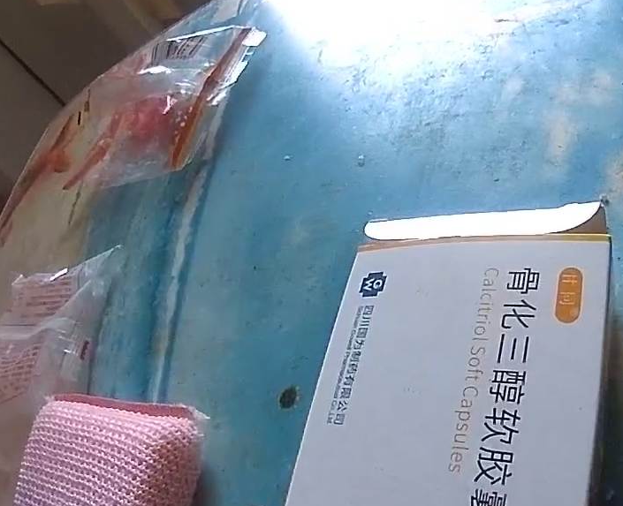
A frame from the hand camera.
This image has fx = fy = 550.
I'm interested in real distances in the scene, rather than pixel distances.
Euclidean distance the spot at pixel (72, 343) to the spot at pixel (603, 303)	24 centimetres
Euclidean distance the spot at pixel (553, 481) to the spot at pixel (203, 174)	25 centimetres
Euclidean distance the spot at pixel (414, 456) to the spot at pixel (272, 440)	8 centimetres
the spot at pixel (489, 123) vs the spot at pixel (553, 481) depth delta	12 centimetres
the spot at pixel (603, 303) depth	10 centimetres
